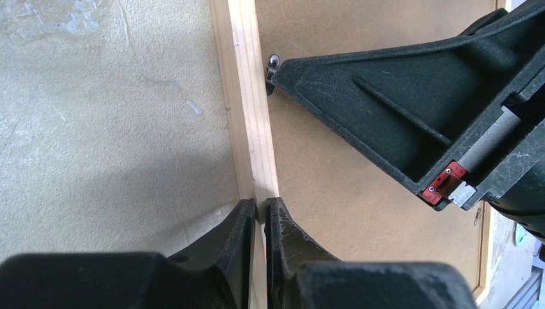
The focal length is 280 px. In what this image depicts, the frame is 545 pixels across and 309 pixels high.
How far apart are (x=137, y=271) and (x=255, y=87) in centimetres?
11.8

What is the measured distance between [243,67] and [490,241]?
1.416ft

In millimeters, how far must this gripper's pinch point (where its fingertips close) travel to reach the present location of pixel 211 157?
37

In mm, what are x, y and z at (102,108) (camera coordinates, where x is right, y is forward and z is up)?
(-75, 118, 21)

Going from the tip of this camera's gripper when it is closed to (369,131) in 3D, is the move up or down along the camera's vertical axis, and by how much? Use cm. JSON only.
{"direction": "up", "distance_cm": 3.6}

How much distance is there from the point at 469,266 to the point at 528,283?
14.21 inches

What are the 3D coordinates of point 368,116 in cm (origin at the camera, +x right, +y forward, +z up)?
(4.0, 11.9, 1.7)

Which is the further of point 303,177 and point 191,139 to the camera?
point 303,177

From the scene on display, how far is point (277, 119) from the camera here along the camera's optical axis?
0.543 feet

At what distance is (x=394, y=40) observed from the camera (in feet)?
0.717

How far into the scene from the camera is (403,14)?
0.726 ft

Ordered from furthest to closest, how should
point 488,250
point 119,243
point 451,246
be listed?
point 488,250
point 451,246
point 119,243

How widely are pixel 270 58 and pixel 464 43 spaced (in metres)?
0.092

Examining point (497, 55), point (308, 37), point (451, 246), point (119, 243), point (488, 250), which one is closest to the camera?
point (497, 55)

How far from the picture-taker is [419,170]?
114mm

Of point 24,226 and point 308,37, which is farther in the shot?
point 308,37

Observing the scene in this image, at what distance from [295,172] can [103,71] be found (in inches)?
4.55

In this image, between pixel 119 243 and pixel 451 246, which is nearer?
pixel 119 243

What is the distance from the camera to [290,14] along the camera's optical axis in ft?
0.530

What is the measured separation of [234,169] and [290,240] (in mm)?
78

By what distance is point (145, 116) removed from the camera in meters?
0.128

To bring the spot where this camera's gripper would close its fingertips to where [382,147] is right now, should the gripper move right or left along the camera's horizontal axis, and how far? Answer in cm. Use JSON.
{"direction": "right", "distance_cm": 5.3}

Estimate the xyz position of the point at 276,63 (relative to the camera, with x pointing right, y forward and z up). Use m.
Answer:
(0.000, 0.159, 0.054)

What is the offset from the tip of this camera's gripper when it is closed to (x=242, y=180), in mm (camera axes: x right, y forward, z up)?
(-11, 6, 12)

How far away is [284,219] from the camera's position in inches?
4.24

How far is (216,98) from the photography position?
0.479ft

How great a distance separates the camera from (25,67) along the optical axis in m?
0.103
